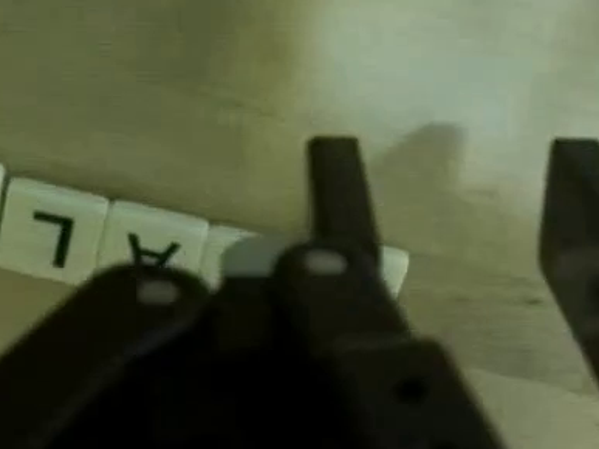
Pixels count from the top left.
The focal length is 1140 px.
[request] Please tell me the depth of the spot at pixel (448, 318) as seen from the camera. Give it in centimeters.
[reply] 22.5 cm
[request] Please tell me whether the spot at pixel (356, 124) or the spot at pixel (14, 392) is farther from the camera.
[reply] The spot at pixel (356, 124)
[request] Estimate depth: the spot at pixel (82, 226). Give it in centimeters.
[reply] 20.9 cm
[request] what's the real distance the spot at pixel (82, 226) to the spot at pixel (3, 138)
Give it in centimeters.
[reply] 2.2 cm
